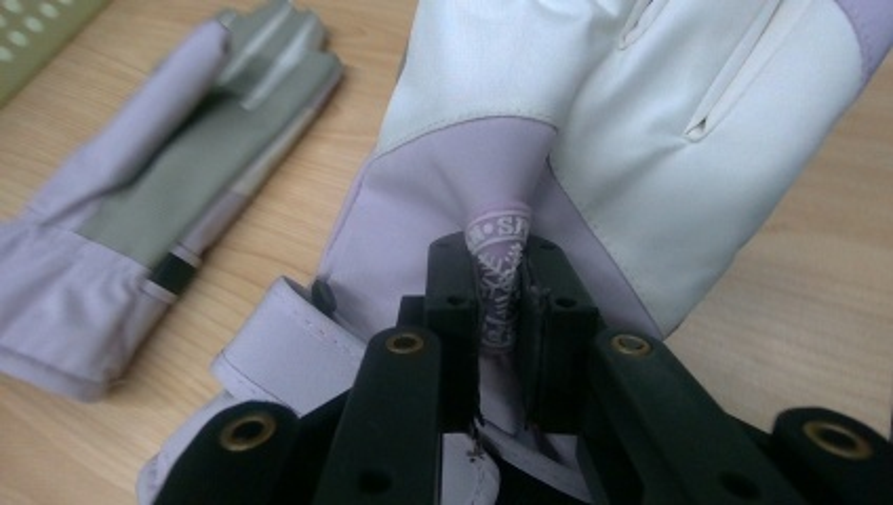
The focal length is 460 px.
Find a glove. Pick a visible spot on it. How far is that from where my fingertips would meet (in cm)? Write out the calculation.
Where the fingertips would meet: at (481, 278), depth ≈ 11.2 cm
Glove: at (116, 228), depth ≈ 21.6 cm
Ahead = object depth − fingertip depth = 21.6 − 11.2 = 10.4 cm
Right of the fingertips ≈ -16.5 cm
Down from the fingertips ≈ -1.8 cm
Distance = √(ahead² + right² + down²) = √(10.4² + (-16.5)² + (-1.8)²) = 19.6 cm
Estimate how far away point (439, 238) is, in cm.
11.1
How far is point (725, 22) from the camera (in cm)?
9.6
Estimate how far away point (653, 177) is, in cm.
10.6
